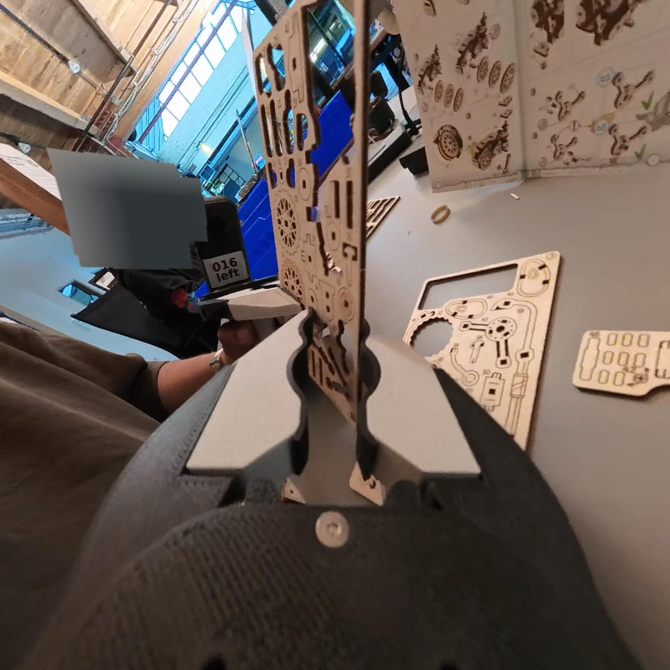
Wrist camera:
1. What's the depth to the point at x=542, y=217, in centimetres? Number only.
18.6
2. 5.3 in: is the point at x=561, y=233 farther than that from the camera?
yes
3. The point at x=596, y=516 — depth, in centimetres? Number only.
9.9
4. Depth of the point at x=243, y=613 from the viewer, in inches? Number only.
1.6
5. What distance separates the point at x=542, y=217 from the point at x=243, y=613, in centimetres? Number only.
24.0
